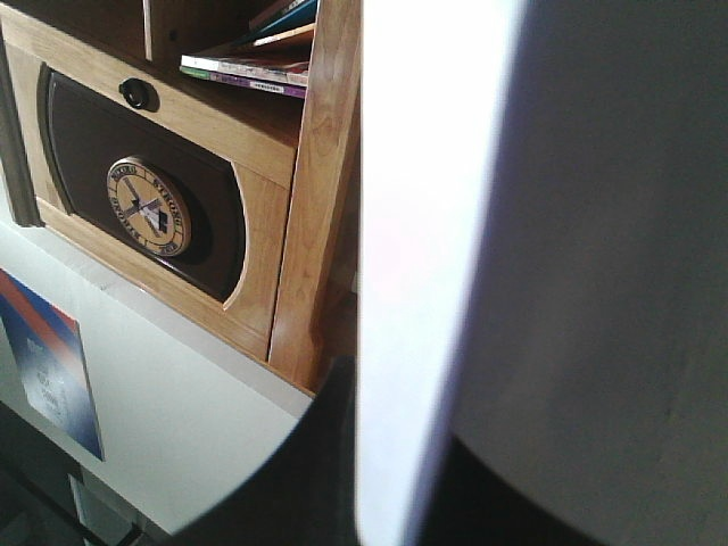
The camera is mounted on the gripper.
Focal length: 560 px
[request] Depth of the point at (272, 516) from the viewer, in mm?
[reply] about 64 mm
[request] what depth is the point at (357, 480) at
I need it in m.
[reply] about 0.083 m
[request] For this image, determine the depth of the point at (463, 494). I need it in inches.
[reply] about 2.7 in
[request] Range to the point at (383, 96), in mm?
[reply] about 64 mm
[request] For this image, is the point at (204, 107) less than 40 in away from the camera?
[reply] yes
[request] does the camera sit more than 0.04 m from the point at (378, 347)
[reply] yes
